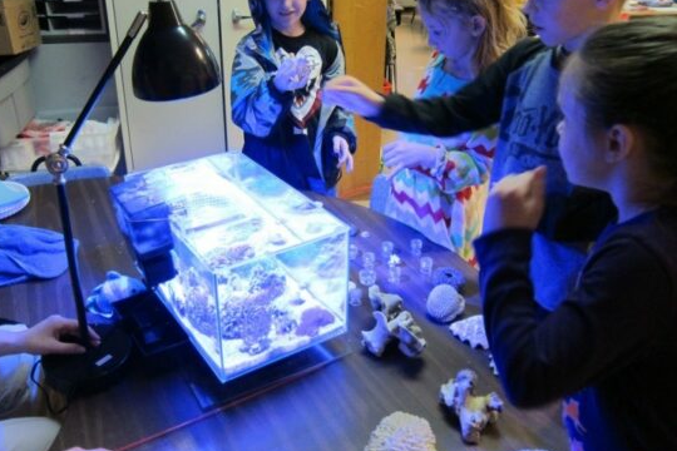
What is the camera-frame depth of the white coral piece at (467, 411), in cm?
89.6
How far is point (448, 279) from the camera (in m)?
1.250
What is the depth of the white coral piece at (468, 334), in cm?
108.4
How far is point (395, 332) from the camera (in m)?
1.042
